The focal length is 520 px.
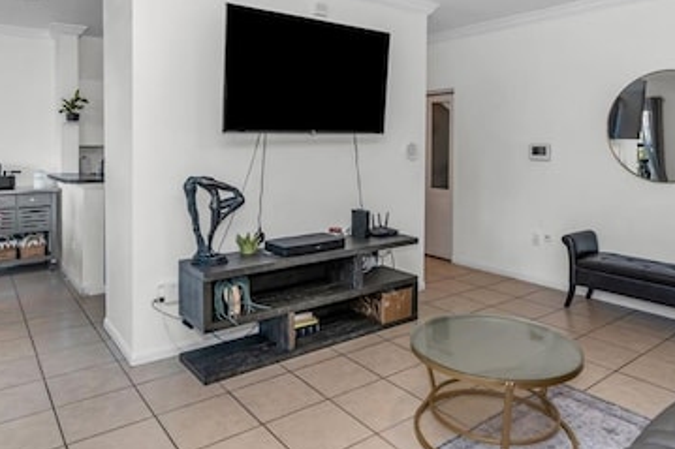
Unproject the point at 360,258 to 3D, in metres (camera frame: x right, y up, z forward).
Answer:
(0.18, -0.25, 3.90)

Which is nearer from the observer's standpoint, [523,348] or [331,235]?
[523,348]

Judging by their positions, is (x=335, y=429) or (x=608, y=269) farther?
(x=608, y=269)

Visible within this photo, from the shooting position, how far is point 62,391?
305 centimetres

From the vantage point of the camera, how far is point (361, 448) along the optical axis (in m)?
2.49

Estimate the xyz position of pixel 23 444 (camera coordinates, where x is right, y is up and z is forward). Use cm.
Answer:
(-148, -104, 254)

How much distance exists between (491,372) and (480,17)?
13.4ft

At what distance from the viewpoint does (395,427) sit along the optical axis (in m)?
2.66

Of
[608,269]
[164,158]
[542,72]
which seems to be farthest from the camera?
[542,72]

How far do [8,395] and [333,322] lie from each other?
2101mm

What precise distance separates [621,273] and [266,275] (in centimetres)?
280

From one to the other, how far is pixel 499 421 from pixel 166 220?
7.71 ft

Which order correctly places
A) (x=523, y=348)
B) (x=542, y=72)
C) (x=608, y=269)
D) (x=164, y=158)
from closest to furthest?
(x=523, y=348)
(x=164, y=158)
(x=608, y=269)
(x=542, y=72)

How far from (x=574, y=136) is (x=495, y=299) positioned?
1737mm

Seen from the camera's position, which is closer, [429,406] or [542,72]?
[429,406]

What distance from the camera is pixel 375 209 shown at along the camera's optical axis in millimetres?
4601

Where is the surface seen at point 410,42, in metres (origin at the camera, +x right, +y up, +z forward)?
(0.68, 1.68, 4.63)

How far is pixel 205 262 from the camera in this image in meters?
3.32

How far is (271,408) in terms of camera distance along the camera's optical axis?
2.87 metres

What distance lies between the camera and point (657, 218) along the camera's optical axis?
431 centimetres

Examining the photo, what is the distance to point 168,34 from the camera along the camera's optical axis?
328cm

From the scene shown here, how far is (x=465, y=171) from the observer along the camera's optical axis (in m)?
5.90

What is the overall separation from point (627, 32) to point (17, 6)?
5567 mm
